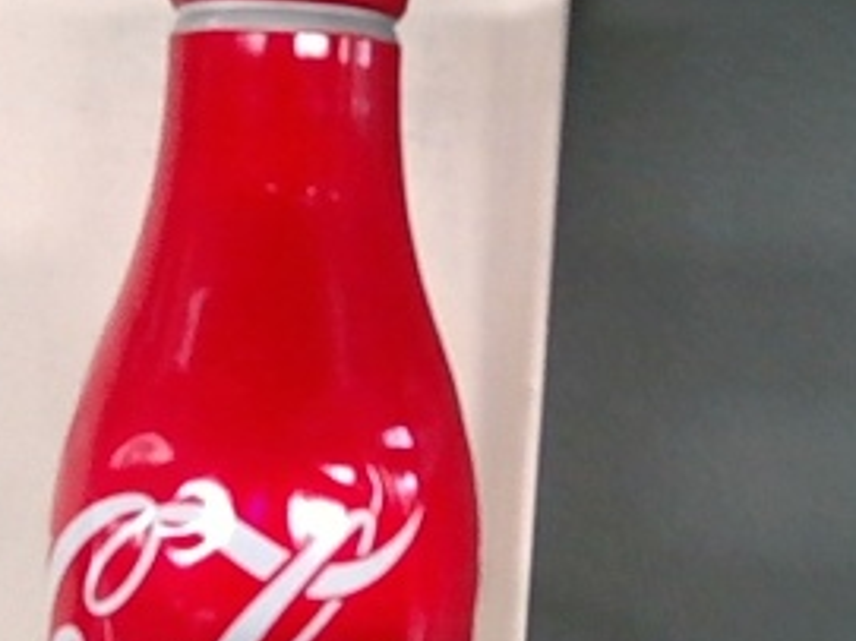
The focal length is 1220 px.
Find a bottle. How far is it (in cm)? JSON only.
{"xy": [260, 563], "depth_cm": 12.1}
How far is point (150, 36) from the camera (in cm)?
23.3
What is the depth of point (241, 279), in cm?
12.7
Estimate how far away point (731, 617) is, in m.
0.25
